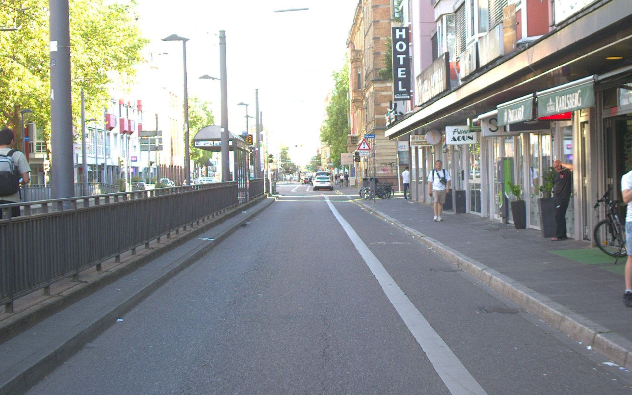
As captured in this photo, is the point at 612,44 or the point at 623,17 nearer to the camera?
the point at 623,17

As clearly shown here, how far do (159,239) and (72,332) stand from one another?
9024 millimetres

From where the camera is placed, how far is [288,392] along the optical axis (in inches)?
308

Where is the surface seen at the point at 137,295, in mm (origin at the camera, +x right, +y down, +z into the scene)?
(-1970, 1125, 12581)

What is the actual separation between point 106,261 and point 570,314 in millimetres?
5968

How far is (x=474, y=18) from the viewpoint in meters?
33.8

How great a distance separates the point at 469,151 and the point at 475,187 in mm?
1906

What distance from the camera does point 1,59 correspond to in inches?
2764

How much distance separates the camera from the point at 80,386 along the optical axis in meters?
8.03

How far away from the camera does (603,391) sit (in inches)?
312

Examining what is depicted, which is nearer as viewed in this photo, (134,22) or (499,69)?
(499,69)

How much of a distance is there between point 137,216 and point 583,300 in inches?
279

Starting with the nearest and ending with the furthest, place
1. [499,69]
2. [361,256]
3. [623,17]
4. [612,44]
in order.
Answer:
1. [623,17]
2. [612,44]
3. [361,256]
4. [499,69]

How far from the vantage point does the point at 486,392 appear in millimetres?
7841

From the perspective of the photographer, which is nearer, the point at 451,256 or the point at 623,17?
the point at 623,17

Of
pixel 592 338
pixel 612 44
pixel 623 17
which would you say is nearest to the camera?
pixel 592 338

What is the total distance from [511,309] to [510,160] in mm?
16768

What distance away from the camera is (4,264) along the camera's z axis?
961 cm

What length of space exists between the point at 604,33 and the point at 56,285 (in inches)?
340

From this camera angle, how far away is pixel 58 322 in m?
10.2

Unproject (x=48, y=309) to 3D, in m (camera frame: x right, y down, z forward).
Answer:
(-2.44, 1.06, 10.35)

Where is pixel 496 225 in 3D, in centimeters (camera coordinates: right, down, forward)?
(430, 75, 2648)

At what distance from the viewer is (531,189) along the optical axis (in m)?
27.4
